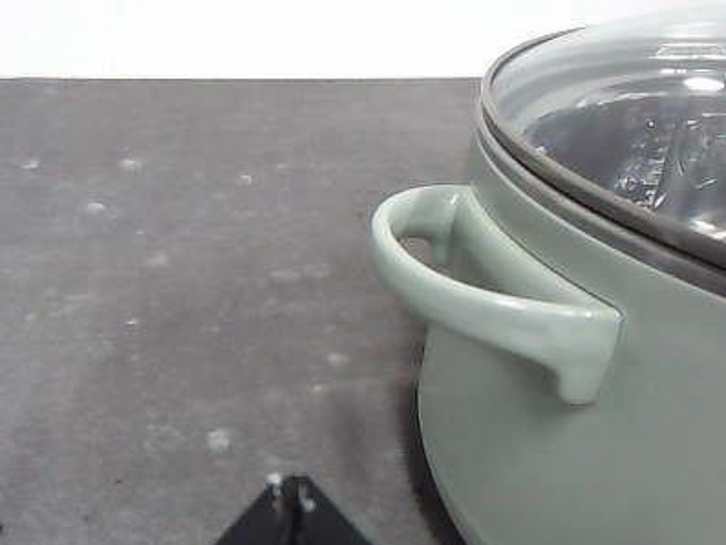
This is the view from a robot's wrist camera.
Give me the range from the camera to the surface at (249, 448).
31.4 centimeters

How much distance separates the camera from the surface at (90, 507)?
28.1 centimeters

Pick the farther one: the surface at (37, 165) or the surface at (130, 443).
The surface at (37, 165)

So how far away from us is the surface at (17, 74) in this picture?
70.6 centimeters

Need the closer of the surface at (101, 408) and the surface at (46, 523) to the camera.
The surface at (46, 523)

